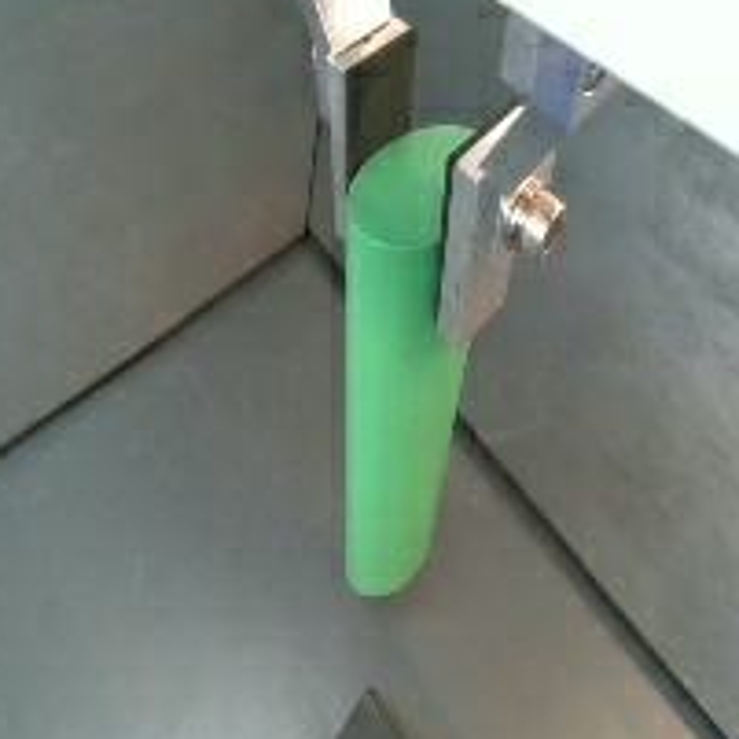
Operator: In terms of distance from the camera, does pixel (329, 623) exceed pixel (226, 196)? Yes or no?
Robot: no
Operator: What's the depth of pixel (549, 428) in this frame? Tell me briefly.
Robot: 12.2 in or so.
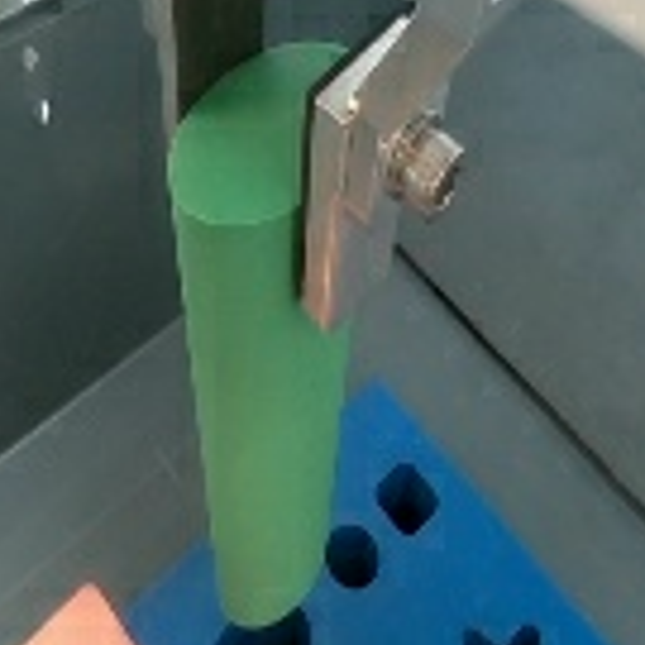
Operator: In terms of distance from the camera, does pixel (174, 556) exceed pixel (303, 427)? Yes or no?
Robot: yes
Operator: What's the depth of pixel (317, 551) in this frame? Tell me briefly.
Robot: 9.3 in or so.
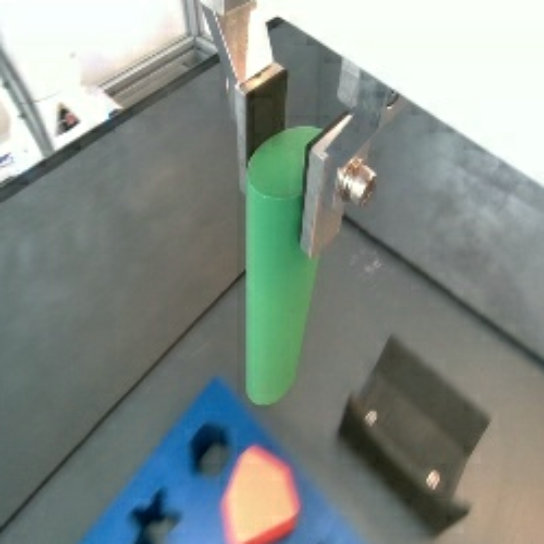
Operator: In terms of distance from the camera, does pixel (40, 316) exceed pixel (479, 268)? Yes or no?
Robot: no
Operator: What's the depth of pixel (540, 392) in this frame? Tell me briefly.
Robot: 16.3 in or so.
